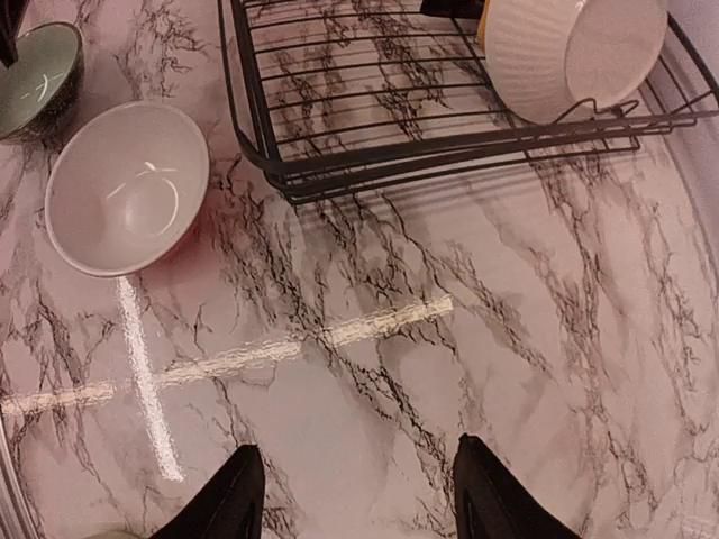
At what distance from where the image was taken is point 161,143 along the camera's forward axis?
0.782 feet

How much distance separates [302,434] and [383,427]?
0.175ft

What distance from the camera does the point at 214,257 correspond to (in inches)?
9.98

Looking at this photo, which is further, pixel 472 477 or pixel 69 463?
pixel 69 463

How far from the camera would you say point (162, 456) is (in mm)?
220

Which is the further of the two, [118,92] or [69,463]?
[118,92]

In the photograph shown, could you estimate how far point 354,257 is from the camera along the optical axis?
26.3 cm

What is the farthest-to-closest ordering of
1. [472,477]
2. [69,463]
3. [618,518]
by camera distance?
[618,518] > [69,463] > [472,477]

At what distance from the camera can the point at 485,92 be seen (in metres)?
0.31

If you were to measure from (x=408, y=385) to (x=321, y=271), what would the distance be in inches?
3.79

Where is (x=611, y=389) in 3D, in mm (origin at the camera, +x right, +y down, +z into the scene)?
(217, 102, 261)

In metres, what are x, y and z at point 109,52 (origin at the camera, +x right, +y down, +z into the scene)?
(-0.233, -0.207, 0.284)

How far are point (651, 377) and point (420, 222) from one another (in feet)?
0.84

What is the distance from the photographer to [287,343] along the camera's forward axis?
9.70 inches

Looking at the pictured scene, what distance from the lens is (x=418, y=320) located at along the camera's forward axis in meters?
0.26

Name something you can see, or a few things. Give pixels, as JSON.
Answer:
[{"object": "dish rack", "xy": [371, 147]}]

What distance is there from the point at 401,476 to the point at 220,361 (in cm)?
14.4

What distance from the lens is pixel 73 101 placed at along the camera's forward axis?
23.4cm
